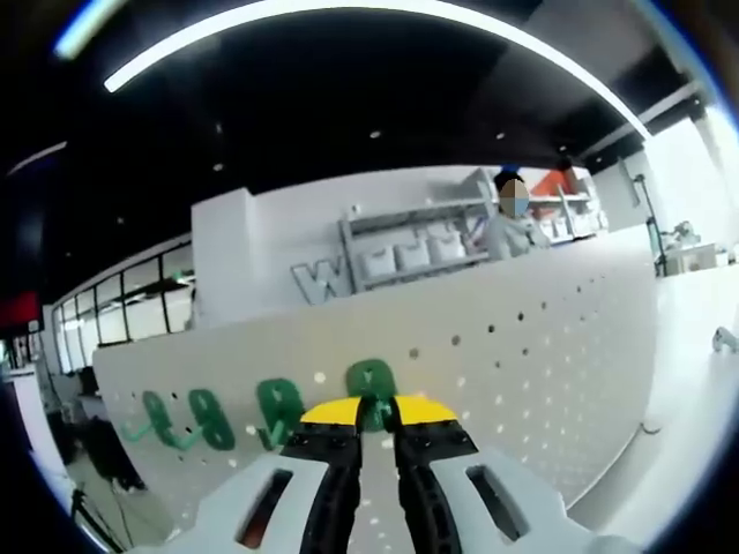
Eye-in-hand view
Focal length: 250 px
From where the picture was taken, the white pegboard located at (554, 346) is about 0.5 feet away.
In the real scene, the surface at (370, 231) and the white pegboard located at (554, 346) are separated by 8.3 feet, point to point.
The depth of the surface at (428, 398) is 0.4 feet.
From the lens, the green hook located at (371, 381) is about 0.4 feet away.
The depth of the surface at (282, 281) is 8.2 feet.
